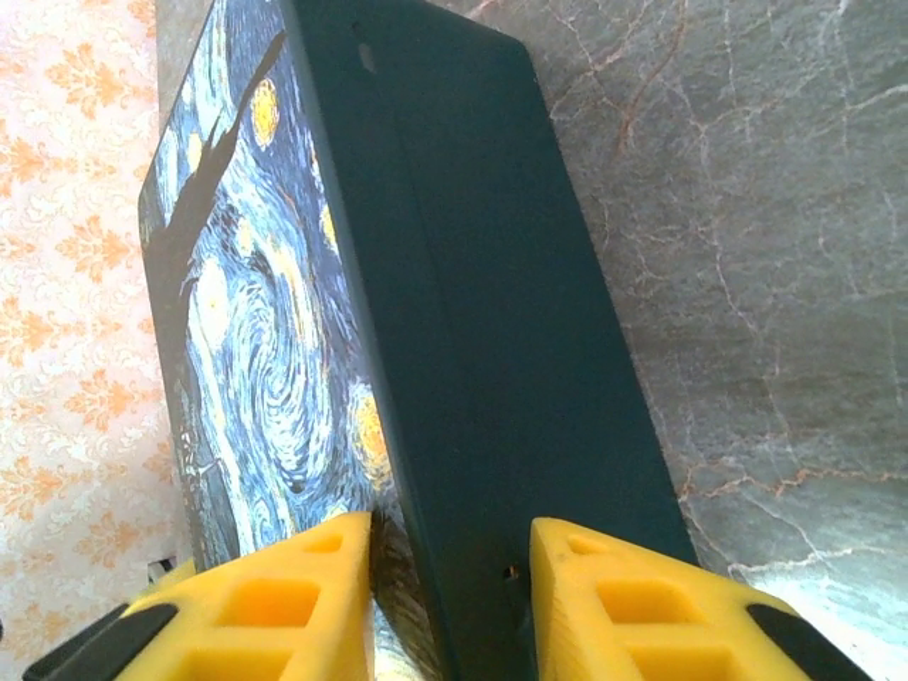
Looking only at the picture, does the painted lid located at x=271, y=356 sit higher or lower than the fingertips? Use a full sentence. The painted lid located at x=271, y=356 is higher in the picture.
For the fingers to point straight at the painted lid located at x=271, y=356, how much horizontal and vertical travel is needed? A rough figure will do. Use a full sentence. You point straight at the painted lid located at x=271, y=356 after moving 4 centimeters to the left and 2 centimeters up.
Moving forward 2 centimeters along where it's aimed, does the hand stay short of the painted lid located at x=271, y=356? yep
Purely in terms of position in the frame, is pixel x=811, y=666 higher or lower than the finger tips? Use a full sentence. In the frame, pixel x=811, y=666 appears lower than the finger tips.
